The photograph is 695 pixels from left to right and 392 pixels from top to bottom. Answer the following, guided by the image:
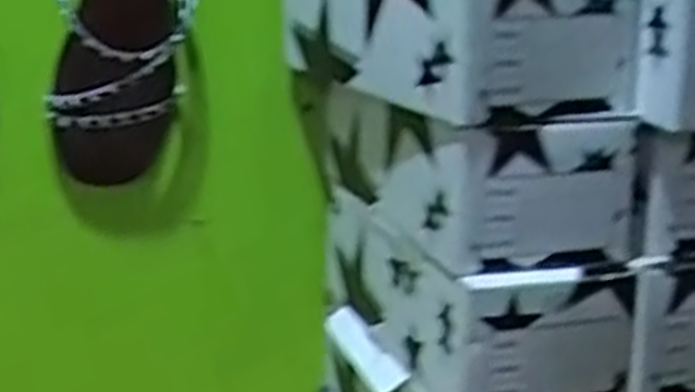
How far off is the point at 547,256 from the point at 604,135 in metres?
0.083

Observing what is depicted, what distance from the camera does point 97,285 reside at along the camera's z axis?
2.849ft

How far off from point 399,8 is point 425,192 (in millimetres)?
115

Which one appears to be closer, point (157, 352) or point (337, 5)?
point (337, 5)

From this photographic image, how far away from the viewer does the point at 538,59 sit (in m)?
0.735

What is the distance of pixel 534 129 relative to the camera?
2.075ft

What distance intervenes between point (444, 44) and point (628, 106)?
5.32 inches

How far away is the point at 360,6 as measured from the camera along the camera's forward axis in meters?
0.707

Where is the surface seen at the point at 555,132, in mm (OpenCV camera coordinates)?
(126, -39, 650)

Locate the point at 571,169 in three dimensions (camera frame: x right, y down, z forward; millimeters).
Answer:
(138, -16, 657)

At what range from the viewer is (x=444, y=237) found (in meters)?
0.656

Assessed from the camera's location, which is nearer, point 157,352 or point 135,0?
point 135,0

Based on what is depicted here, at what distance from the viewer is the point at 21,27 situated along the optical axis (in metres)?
0.768

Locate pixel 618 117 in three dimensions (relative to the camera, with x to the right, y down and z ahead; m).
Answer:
(0.171, -0.050, 0.675)

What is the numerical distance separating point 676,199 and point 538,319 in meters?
0.127

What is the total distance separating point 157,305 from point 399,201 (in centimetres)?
27.2

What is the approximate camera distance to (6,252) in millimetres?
832

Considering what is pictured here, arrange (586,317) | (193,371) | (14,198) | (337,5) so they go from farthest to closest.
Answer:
1. (193,371)
2. (14,198)
3. (337,5)
4. (586,317)

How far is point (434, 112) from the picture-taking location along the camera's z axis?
2.078ft

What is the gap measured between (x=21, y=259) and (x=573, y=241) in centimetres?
42.6

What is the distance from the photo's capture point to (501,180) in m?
0.640

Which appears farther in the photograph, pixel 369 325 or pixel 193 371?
pixel 193 371

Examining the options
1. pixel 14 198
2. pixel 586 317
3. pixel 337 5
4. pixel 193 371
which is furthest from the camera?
pixel 193 371
